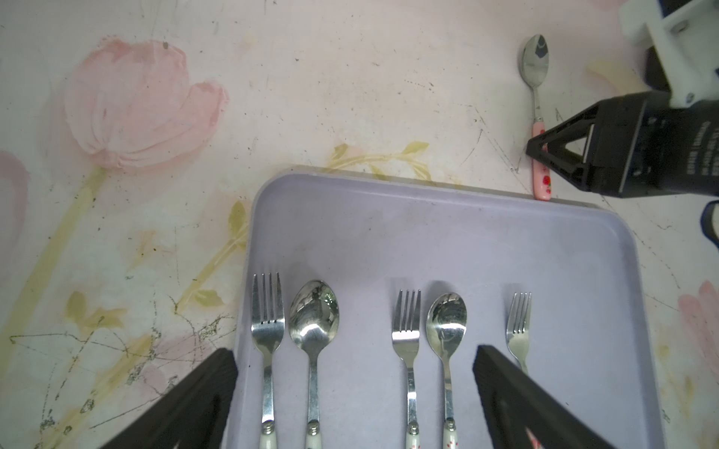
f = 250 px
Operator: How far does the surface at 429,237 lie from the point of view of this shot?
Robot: About 23.2 centimeters.
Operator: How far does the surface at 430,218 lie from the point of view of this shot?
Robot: About 23.6 centimeters.
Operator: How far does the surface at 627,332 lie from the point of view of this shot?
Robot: About 25.6 centimeters.
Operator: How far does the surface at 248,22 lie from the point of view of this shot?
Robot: About 23.6 centimeters.
